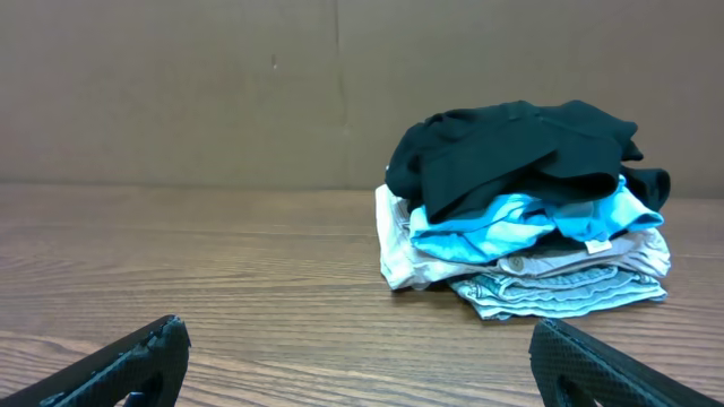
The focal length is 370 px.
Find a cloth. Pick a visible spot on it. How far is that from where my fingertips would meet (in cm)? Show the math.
Where the fingertips would meet: at (358, 336), depth ~ 9.5 cm
Cloth: at (476, 239), depth ~ 33.6 cm
Forward = object depth - fingertip depth = 33.6 - 9.5 = 24.1 cm
Right of the fingertips ~ 10.8 cm
Down from the fingertips ~ -0.1 cm
Straight-line distance = sqrt(forward**2 + right**2 + down**2) = sqrt(24.1**2 + 10.8**2 + (-0.1)**2) = 26.4 cm
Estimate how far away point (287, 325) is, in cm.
35.9
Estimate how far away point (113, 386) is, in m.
0.07
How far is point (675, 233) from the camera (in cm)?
47.4
